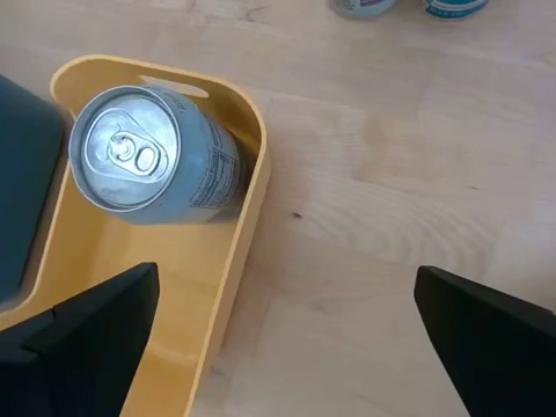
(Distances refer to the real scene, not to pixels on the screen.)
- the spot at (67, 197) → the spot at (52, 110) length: 0.085 metres
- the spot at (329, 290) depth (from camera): 0.262 metres
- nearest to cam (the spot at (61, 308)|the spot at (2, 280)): the spot at (61, 308)
